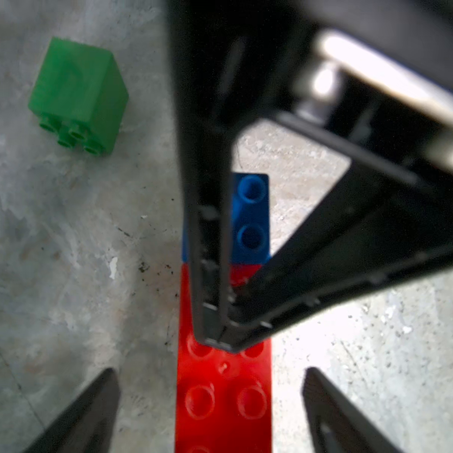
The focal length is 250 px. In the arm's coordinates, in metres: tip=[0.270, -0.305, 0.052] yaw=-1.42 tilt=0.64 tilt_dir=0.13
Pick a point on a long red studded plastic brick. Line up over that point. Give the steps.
Long red studded plastic brick: pixel (223, 400)
Going straight down, the gripper lands at: (210, 374)
Error right in the image ≈ 0.004 m
Error up in the image ≈ -0.005 m
Image right, in the arm's axes = (cos(yaw), sin(yaw)) = (cos(-1.42), sin(-1.42)) = (0.150, -0.989)
Image up, in the arm's axes = (-sin(yaw), cos(yaw)) = (0.989, 0.150)
Move = error right · image right + error up · image up = 0.004 · (0.150, -0.989) + (-0.005) · (0.989, 0.150) = (-0.004, -0.005) m
New position = tip + move = (0.270, -0.305) + (-0.004, -0.005) = (0.266, -0.310) m
Length of the move = √((-0.004)² + (-0.005)²) = 0.006 m
Lined up before moving (within 0.02 m)? 0.006 < 0.02, so yes
